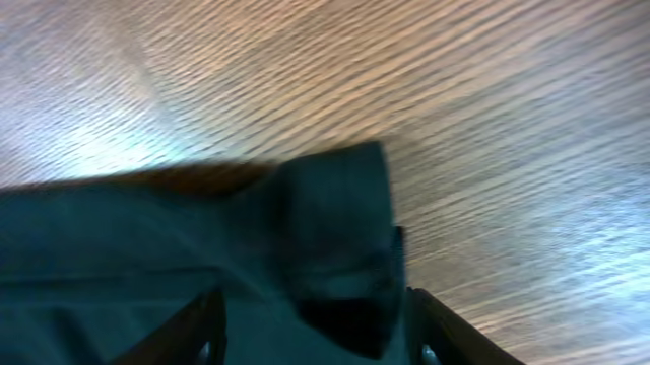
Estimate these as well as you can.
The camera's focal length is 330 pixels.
From the viewpoint of this photo, pixel x=611, y=21 is 104 mm away.
From the viewpoint of this photo, pixel x=631, y=156 is 110 mm away.
From the viewpoint of this photo, pixel x=407, y=136 is 120 mm away.
From the viewpoint of this photo, pixel x=323, y=343 is 139 mm away.
From the viewpoint of this photo, pixel x=164, y=282 is 147 mm away.
From the viewpoint of this photo, pixel x=355, y=297 is 130 mm away.
Pixel x=462, y=314 has a depth from the camera of 129 mm.
